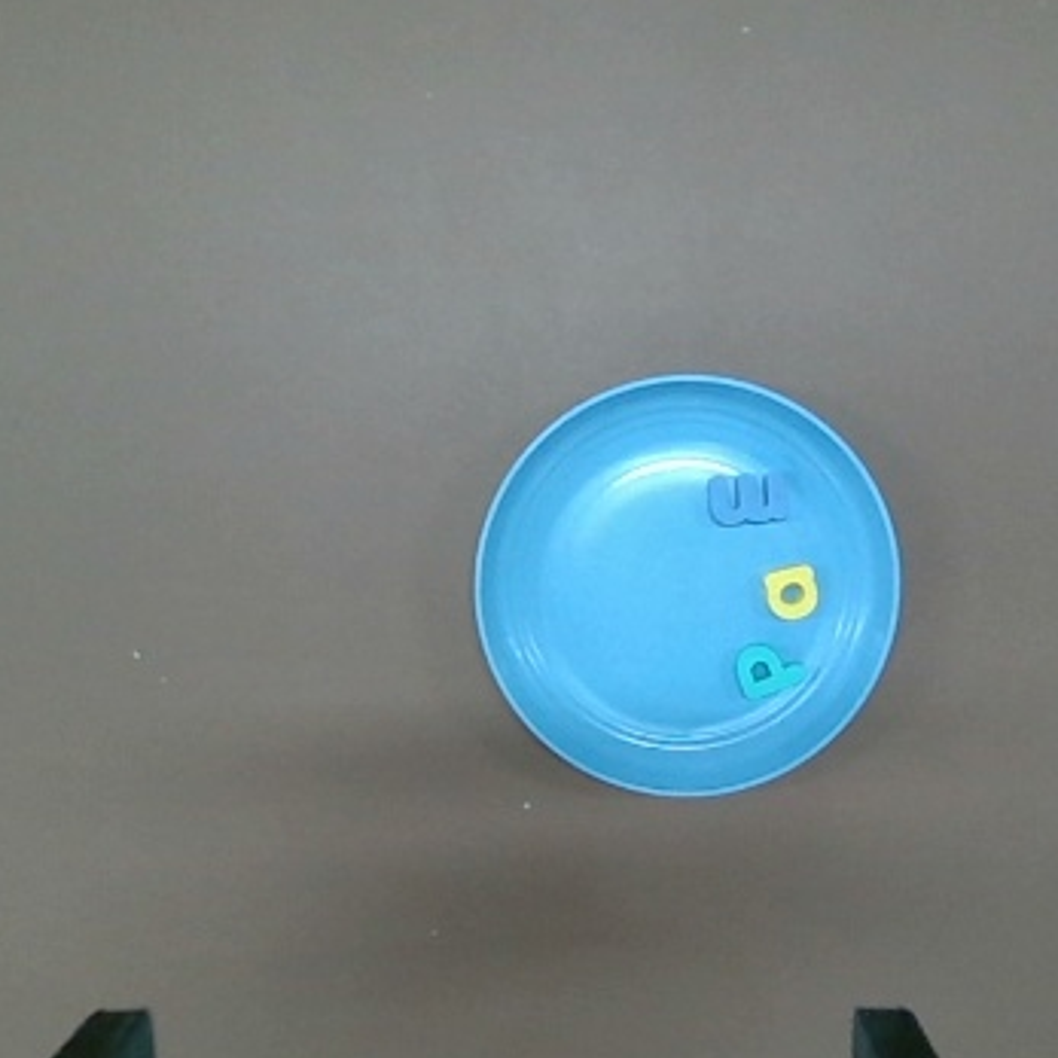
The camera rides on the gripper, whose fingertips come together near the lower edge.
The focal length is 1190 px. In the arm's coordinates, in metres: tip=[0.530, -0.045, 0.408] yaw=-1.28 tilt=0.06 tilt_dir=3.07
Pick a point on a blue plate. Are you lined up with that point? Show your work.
Blue plate: pixel (589, 580)
Going straight down, the gripper lands at: (579, 598)
Error right in the image ≈ 0.005 m
Error up in the image ≈ 0.008 m
Image right, in the arm's axes = (cos(yaw), sin(yaw)) = (cos(-1.28), sin(-1.28)) = (0.287, -0.958)
Image up, in the arm's axes = (-sin(yaw), cos(yaw)) = (0.958, 0.287)
Move = error right × image right + error up × image up = 0.005 × (0.287, -0.958) + 0.008 × (0.958, 0.287) = (0.009, -0.002) m
New position = tip + move = (0.530, -0.045) + (0.009, -0.002) = (0.539, -0.047) m
Length of the move = √(0.009² + (-0.002)²) = 0.009 m
Lined up (within 0.02 m)? 0.009 < 0.02, so yes
